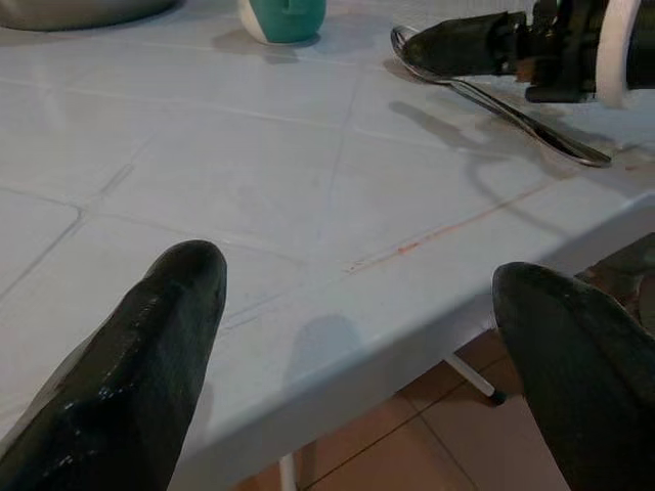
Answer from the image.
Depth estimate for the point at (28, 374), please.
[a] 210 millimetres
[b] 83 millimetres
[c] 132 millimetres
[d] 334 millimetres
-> c
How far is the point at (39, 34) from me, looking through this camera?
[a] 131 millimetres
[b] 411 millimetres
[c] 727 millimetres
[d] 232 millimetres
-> b
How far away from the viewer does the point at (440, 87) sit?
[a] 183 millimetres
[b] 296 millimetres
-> b
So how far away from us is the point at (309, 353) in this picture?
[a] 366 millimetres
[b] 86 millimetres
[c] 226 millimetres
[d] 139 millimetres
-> d
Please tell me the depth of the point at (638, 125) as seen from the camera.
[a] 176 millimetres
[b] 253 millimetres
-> b
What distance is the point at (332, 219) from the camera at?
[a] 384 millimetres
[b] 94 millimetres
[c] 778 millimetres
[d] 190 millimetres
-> d
